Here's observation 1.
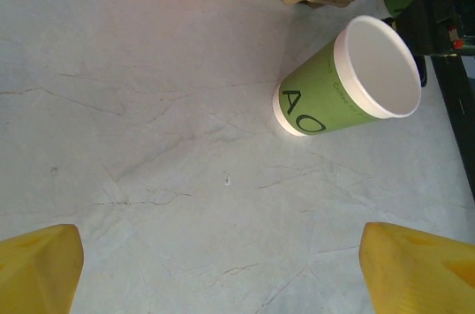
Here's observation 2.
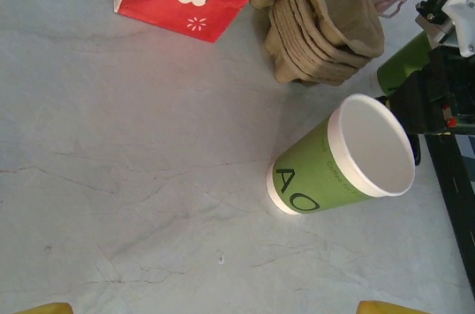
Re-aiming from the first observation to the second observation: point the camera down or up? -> up
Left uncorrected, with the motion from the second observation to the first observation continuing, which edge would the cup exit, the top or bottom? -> top
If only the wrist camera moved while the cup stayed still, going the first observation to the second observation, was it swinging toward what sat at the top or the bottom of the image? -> the top
